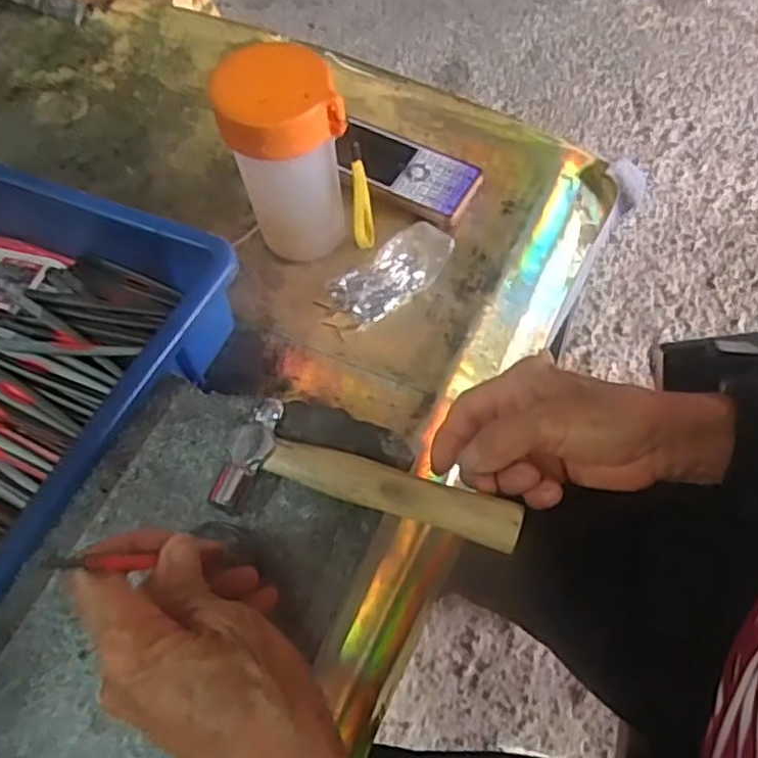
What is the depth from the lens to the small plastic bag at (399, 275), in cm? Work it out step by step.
Edge pixels: (331, 323), (447, 233)
True size across the line of sight ≈ 10.2 cm
Size in pixels = √((447 - 331)² + (323 - 233)²) = 147 px
Focal length ≈ 710 px
Depth = focal length × true size / size in pixels = 710 × 10.2 / 147 = 49.3 cm
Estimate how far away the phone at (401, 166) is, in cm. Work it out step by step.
Edge pixels: (337, 147), (470, 200)
True size across the line of sight ≈ 10.8 cm
Size in pixels = √((470 - 337)² + (200 - 147)²) = 143 px
Depth = focal length × true size / size in pixels = 710 × 10.8 / 143 = 53.6 cm
